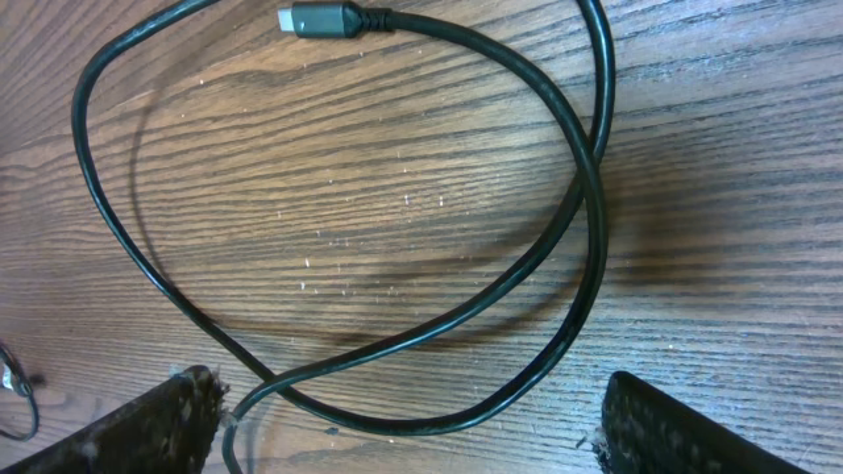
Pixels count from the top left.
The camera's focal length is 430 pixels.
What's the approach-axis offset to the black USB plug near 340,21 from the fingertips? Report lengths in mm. about 80 millimetres
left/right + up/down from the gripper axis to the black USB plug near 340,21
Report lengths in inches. 1.0 inches to the left, 3.0 inches up
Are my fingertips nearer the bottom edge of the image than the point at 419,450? no
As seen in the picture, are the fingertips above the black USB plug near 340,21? no
